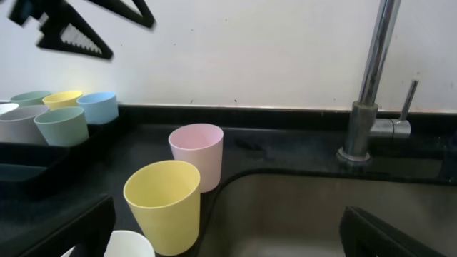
**Question:** how much further does the gripper need to advance to be level with the black tray at (59, 164)
Report lengths in inches.
**Answer:** 8.6 in

**Question:** Side offset from my fingertips to the yellow cup at (161, 188)? Report lengths in inches.
**Answer:** left by 3.2 in

**Question:** How much reach is still needed along the approach axis to get level with the yellow cup at (161, 188)? Report lengths in inches.
**Answer:** 5.5 in

**Question:** How far is the black tray at (59, 164) laterally from where the fingertips are? Report lengths in inches.
**Answer:** left by 10.5 in

**Question:** How much space is there between your fingertips and the pink cup at (196, 140)? Report lengths in inches.
**Answer:** 10.5 in

